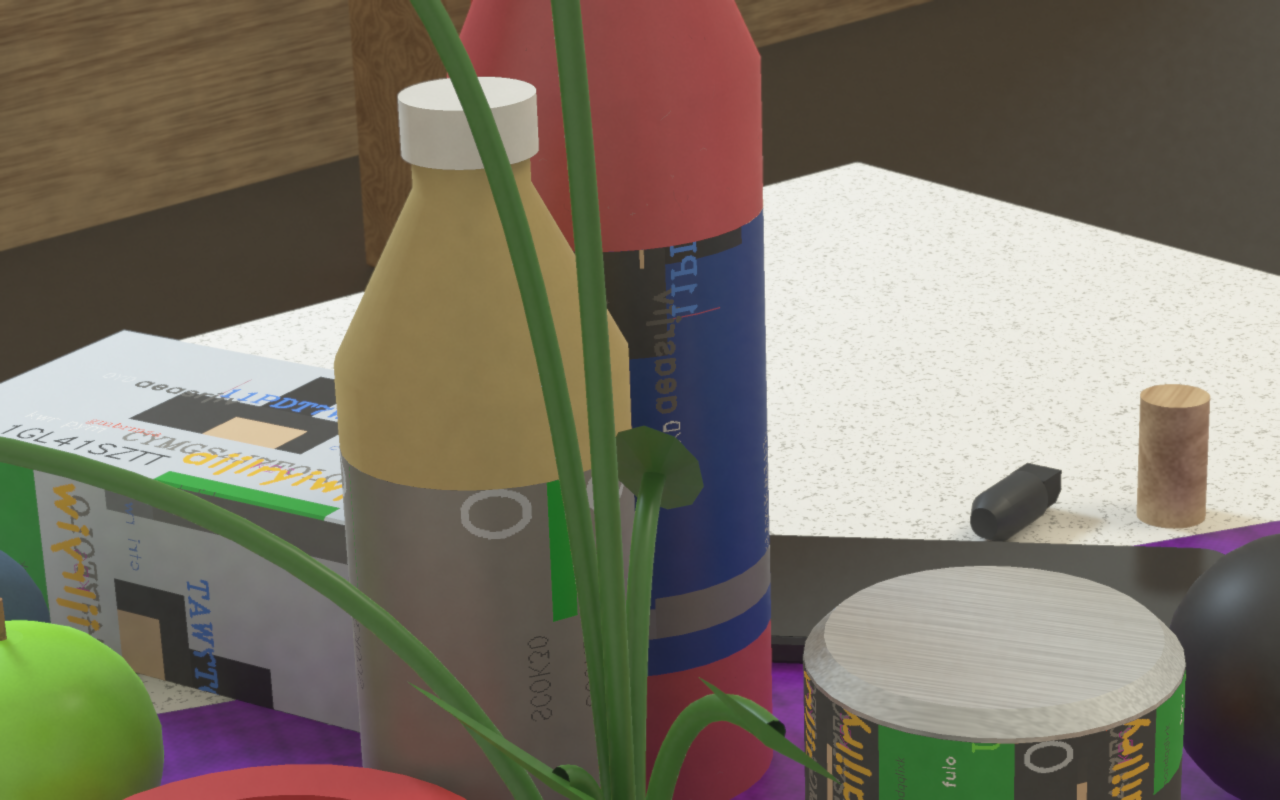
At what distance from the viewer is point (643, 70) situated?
25.60 inches

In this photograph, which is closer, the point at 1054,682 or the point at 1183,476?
the point at 1054,682

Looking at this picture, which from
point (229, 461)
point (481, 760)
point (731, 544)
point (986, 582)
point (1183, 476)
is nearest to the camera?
point (986, 582)

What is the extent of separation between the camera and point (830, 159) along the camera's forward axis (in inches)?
156.52

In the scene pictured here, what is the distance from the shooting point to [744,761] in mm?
723

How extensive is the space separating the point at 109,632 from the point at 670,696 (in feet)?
0.616

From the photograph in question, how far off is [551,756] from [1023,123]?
3573 millimetres

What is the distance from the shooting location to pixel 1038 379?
1009 millimetres

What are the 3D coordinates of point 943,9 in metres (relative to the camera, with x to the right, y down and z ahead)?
(0.522, -0.671, 4.861)

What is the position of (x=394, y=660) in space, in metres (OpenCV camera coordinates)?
(-0.055, 0.058, 0.632)

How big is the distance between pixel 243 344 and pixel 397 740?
0.456m

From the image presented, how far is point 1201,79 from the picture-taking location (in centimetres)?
433.9

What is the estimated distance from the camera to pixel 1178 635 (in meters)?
0.692

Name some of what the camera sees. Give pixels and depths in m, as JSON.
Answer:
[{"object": "plug", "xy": [1015, 502], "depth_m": 0.867}, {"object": "cylinder", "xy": [1173, 456], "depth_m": 0.870}]

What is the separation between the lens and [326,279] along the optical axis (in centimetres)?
352.5

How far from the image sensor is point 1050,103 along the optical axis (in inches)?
166.57

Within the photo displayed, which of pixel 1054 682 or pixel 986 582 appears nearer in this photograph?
pixel 1054 682

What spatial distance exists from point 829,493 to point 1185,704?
0.795 feet
